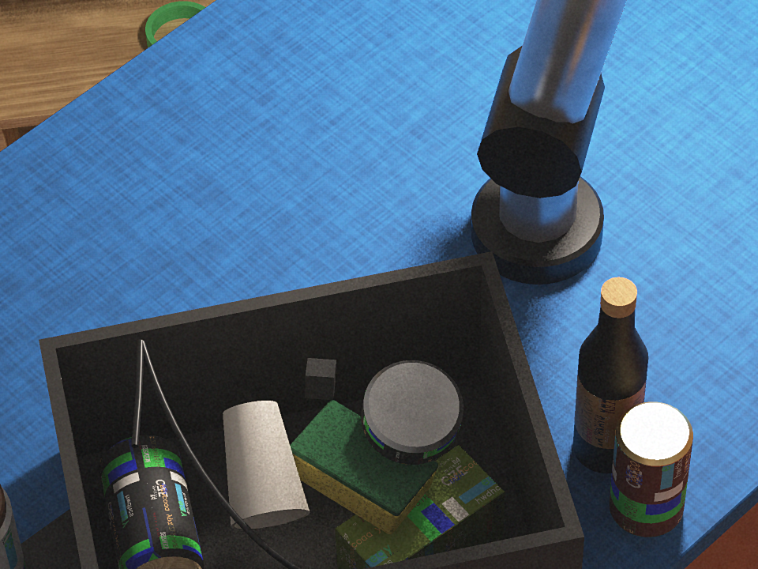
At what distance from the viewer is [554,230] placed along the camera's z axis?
98.34 inches

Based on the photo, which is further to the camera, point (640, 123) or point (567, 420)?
point (640, 123)

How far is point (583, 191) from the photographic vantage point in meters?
2.544

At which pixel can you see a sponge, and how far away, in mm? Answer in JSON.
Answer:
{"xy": [358, 469], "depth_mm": 2247}

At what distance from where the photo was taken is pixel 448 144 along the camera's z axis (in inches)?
103.48

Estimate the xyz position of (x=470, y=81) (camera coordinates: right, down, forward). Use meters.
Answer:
(0.092, -0.203, 2.677)

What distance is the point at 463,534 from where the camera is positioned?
2.292m

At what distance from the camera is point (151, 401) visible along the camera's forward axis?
236.9cm

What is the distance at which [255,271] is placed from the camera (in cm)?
253.8

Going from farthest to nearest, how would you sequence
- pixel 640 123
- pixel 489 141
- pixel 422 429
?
pixel 640 123
pixel 489 141
pixel 422 429

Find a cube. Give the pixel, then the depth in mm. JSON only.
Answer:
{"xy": [320, 378], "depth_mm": 2283}

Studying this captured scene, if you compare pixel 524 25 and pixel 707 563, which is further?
pixel 707 563

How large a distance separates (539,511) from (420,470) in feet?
0.353

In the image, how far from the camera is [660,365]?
2462 millimetres

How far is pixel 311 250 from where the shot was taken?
255.2cm

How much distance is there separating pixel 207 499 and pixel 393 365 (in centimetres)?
23.6

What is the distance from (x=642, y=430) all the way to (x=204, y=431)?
0.411 meters

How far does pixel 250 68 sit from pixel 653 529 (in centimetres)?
67.2

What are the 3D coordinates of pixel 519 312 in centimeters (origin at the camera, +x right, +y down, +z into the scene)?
(13.2, 2.6, 250.2)
